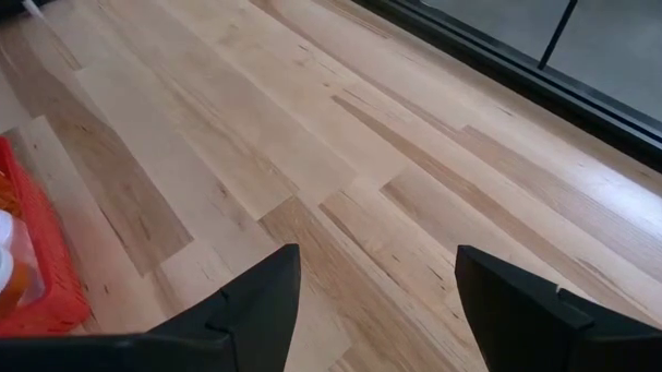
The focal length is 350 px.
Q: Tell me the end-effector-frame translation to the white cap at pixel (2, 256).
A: The fingertips will meet the white cap at pixel (2, 256) after a gripper-frame move of 21.1 centimetres left, 4.7 centimetres down and 8.0 centimetres forward.
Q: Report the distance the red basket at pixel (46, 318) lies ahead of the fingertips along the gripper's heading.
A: The red basket at pixel (46, 318) is 6.7 centimetres ahead.
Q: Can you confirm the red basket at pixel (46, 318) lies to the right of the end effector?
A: No.
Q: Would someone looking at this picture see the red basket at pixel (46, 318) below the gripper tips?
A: Yes.
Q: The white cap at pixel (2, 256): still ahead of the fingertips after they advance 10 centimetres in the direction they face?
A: No.
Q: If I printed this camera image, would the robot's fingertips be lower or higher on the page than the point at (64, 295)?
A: In the camera image, the robot's fingertips appear higher than the point at (64, 295).
